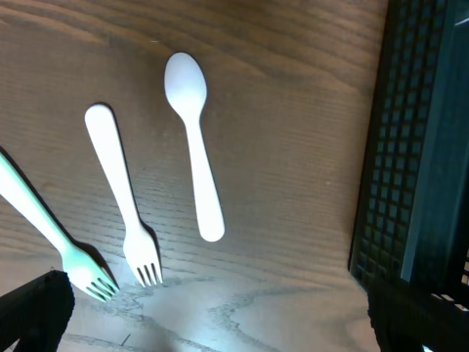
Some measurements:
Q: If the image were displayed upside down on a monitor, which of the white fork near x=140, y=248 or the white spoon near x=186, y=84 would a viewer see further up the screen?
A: the white fork
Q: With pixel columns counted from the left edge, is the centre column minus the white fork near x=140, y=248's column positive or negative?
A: positive
